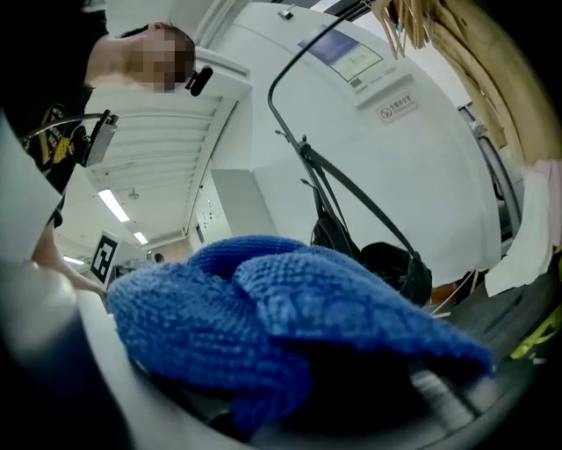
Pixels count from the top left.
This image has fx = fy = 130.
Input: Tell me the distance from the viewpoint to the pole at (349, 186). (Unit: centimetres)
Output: 40.3 centimetres
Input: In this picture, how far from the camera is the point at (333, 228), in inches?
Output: 17.4 inches
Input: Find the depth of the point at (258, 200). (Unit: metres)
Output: 1.256 metres
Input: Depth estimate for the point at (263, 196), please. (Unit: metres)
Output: 1.307 metres
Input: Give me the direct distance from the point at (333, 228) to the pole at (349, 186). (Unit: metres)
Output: 0.152 metres
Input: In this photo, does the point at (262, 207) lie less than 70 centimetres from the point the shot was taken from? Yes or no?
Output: No
